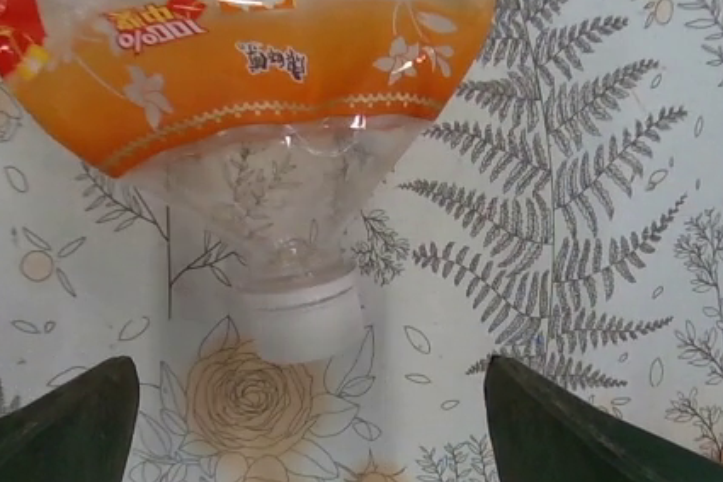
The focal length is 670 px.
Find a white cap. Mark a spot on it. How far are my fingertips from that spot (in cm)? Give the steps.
Where the fingertips would meet: at (310, 371), depth ~ 14.9 cm
White cap: at (307, 324), depth ~ 16.4 cm
Forward = object depth - fingertip depth = 16.4 - 14.9 = 1.5 cm
Right of the fingertips ~ -0.1 cm
Down from the fingertips ~ -1.0 cm
Straight-line distance = sqrt(forward**2 + right**2 + down**2) = sqrt(1.5**2 + (-0.1)**2 + (-1.0)**2) = 1.8 cm
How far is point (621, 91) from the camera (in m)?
0.219
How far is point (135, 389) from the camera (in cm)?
15.1
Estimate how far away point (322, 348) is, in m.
0.167
